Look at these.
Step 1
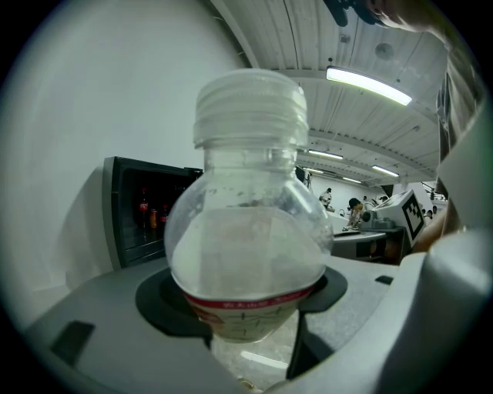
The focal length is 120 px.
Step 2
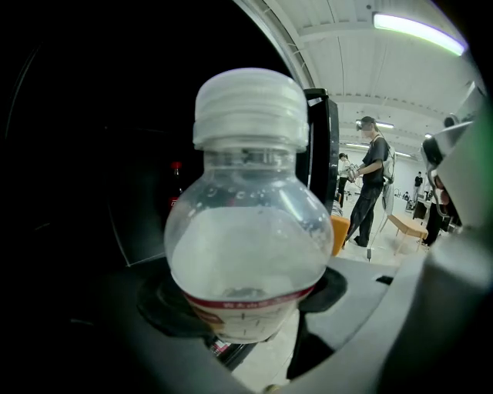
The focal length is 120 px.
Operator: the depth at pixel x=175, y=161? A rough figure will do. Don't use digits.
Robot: Twenty-five centimetres
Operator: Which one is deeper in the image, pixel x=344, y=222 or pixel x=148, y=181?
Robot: Pixel x=344, y=222
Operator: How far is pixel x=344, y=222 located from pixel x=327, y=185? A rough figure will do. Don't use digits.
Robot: One hundred centimetres
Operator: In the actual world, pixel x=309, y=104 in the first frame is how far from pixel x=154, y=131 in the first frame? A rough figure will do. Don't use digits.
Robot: Two hundred seventy-one centimetres
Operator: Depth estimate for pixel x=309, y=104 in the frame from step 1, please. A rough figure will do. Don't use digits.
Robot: One hundred eighty-five centimetres
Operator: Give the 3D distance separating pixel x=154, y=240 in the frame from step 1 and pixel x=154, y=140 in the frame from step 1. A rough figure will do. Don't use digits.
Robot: Sixty-four centimetres
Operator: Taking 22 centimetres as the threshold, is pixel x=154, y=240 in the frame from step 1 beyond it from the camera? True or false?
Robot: True
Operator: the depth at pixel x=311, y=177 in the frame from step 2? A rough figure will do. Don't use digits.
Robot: Twenty-one centimetres
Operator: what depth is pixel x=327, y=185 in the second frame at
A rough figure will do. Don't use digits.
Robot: Nineteen centimetres
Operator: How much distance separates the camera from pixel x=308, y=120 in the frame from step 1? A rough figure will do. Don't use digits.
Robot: Two hundred forty-four centimetres
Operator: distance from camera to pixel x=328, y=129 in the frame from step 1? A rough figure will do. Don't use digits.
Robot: Two hundred forty-six centimetres
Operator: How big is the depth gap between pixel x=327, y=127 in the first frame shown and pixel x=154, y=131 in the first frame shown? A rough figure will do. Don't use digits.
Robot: One hundred eighty-three centimetres
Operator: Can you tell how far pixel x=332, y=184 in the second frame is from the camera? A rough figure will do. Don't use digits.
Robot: Twenty centimetres
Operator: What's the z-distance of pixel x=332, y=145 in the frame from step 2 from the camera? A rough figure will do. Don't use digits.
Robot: Eighteen centimetres
